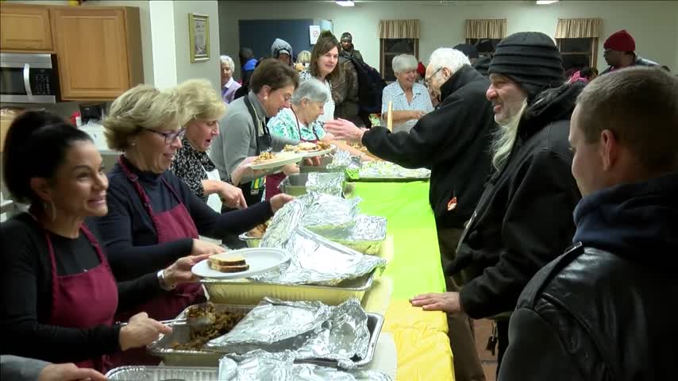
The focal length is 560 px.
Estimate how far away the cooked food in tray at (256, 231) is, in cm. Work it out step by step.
Edge pixels: (247, 235), (267, 222)
Physical size ≈ 8.5 cm
Size in the image = √((267 - 247)² + (235 - 222)²) = 24 px
Depth = focal length · physical size / size in the image = 560 · 8.5 / 24 = 198.3 cm
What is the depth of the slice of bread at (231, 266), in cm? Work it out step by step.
Edge pixels: (209, 265), (248, 266)
Physical size ≈ 9.0 cm
Size in the image = √((248 - 209)² + (266 - 265)²) = 39 px
Depth = focal length · physical size / size in the image = 560 · 9.0 / 39 = 129.2 cm
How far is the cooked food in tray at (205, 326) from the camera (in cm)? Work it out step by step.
Edge pixels: (174, 349), (241, 307)
Physical size ≈ 17.4 cm
Size in the image = √((241 - 174)² + (349 - 307)²) = 79 px
Depth = focal length · physical size / size in the image = 560 · 17.4 / 79 = 123.3 cm
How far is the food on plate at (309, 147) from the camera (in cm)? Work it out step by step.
Edge pixels: (284, 148), (330, 145)
Physical size ≈ 23.2 cm
Size in the image = √((330 - 284)² + (148 - 145)²) = 46 px
Depth = focal length · physical size / size in the image = 560 · 23.2 / 46 = 282.4 cm
